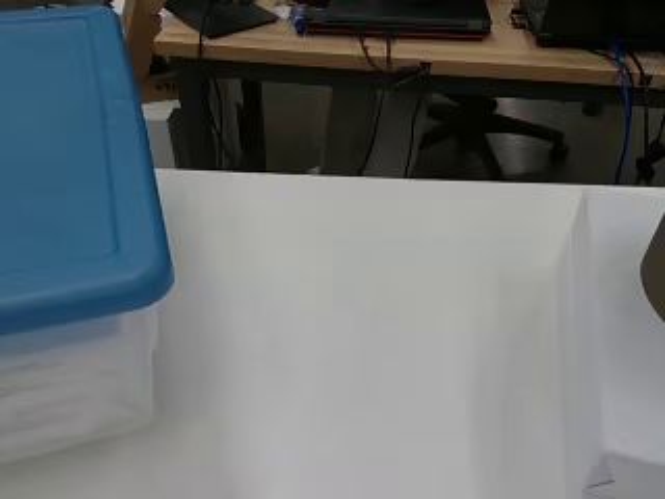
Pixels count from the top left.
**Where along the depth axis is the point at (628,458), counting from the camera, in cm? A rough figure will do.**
Its depth is about 41 cm.

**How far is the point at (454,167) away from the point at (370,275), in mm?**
~1507 mm

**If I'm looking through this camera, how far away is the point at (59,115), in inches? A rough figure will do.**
Roughly 19 in from the viewpoint.

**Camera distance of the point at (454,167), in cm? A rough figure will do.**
The depth is 208 cm.

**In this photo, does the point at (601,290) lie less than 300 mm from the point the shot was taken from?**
no

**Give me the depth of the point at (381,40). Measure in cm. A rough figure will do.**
122 cm from the camera.

